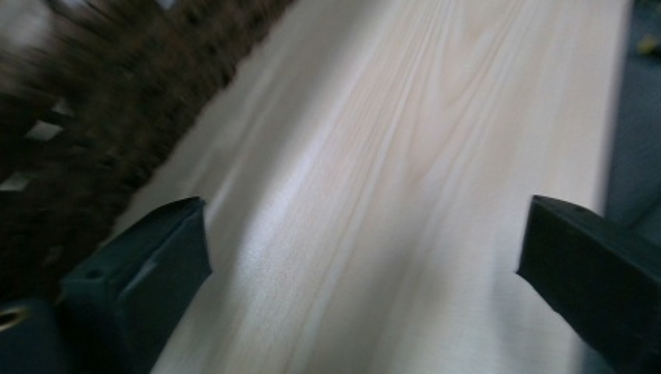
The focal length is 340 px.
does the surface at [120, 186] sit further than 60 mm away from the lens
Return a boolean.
True
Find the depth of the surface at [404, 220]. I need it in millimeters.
130 mm
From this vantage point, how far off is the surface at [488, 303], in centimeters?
12.1 cm
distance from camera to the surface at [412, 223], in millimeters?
130 mm
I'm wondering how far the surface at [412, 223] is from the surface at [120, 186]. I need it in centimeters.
10.0 cm
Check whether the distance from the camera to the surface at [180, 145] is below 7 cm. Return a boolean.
False
